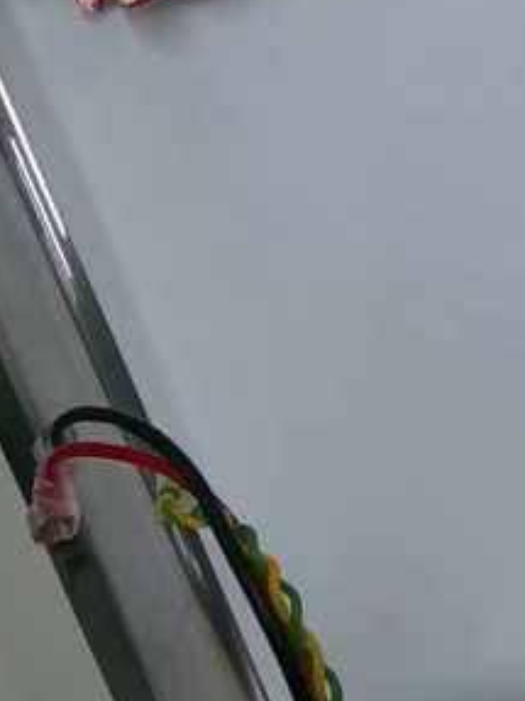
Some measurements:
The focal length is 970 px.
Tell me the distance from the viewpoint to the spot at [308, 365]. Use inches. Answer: 9.5 in
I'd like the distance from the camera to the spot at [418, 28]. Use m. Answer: 0.227 m
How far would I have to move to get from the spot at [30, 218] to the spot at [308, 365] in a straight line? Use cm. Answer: 7.9 cm
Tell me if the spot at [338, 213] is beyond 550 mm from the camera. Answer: no
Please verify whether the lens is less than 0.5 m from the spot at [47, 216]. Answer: yes
